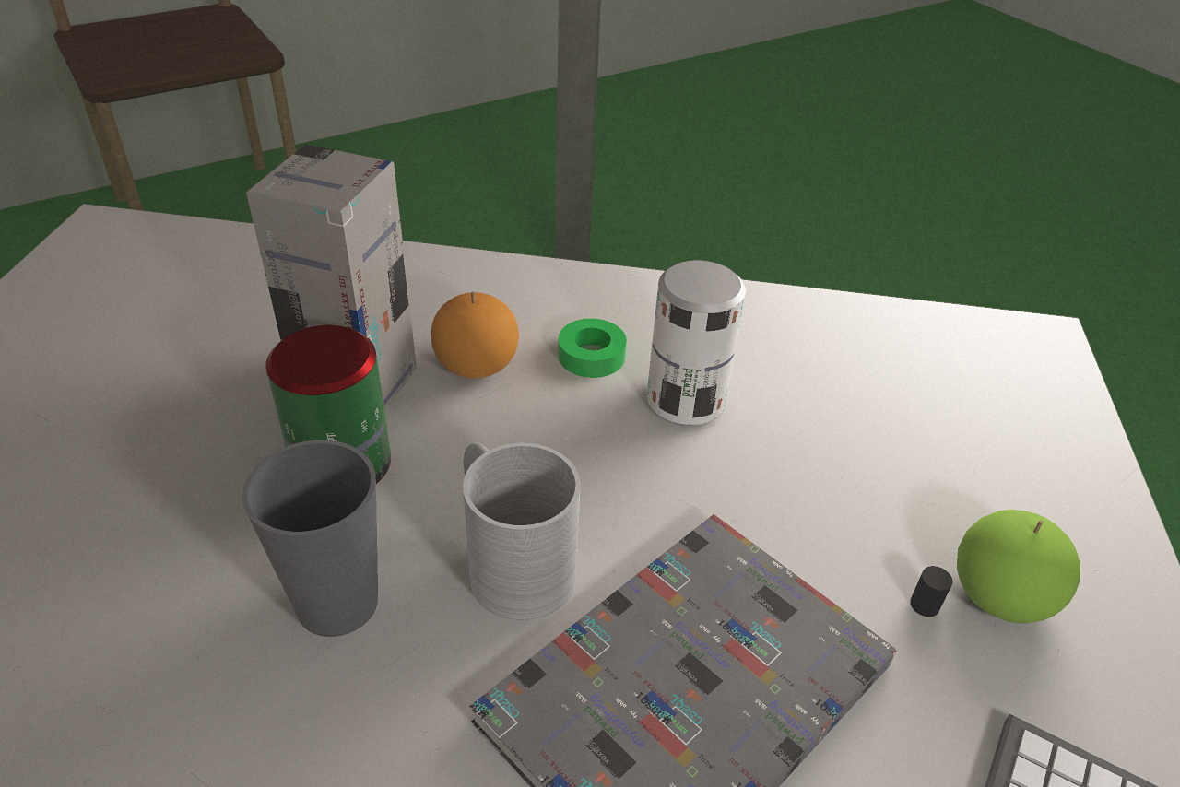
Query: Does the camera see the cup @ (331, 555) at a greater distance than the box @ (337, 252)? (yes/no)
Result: No.
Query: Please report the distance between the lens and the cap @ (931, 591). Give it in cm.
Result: 61.2 centimetres.
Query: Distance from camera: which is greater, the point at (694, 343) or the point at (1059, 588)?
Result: The point at (694, 343).
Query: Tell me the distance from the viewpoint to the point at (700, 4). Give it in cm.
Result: 331.3 centimetres.
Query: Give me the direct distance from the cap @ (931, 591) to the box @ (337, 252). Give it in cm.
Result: 45.9 centimetres.
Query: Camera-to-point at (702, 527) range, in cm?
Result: 65.6 centimetres.
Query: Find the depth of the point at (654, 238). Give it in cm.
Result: 249.1 centimetres.
